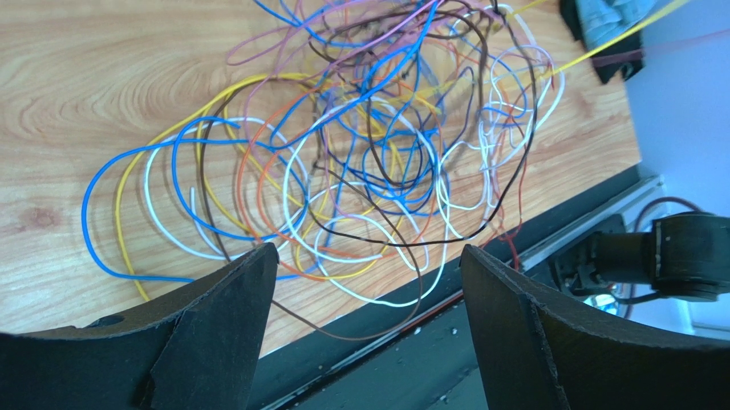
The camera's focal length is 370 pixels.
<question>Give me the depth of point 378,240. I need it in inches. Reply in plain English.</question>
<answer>The estimated depth of point 378,240 from the camera is 11.6in.</answer>
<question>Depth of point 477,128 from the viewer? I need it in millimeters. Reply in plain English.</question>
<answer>Along the camera's viewing axis, point 477,128 is 377mm out.</answer>
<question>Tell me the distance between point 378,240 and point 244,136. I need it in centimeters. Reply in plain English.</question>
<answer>The segment joining point 378,240 and point 244,136 has a length of 12.6cm.</answer>
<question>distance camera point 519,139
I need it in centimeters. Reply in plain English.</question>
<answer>From where the picture was taken, point 519,139 is about 41.9cm away.</answer>
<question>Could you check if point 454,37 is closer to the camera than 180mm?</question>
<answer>Nope.</answer>
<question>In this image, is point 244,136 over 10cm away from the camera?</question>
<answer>Yep.</answer>
